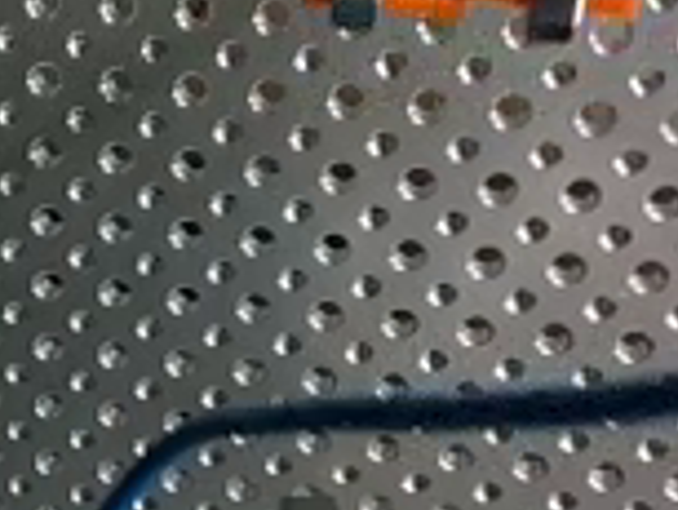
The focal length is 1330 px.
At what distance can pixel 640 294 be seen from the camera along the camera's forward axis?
0.365 meters

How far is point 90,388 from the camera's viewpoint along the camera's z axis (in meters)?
0.389

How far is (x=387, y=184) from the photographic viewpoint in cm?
35.9

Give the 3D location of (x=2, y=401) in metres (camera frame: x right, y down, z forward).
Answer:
(-0.101, 0.043, 0.393)

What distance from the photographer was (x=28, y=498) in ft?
1.330

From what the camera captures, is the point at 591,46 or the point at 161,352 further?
the point at 161,352

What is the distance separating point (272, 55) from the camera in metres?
0.348

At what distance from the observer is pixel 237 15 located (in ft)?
1.131

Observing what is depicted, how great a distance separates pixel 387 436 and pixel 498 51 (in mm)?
112

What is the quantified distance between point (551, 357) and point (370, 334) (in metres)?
0.048

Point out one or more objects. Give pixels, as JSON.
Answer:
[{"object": "blue cable", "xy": [582, 396]}]

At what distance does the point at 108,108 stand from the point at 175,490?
0.391 ft

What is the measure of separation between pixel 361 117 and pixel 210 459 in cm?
11.4

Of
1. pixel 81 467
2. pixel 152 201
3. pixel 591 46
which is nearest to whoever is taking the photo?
pixel 591 46

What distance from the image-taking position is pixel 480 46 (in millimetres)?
344

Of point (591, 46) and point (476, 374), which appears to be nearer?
point (591, 46)

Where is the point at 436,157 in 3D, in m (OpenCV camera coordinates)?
(0.024, -0.024, 0.355)

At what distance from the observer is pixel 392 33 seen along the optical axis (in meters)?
0.344
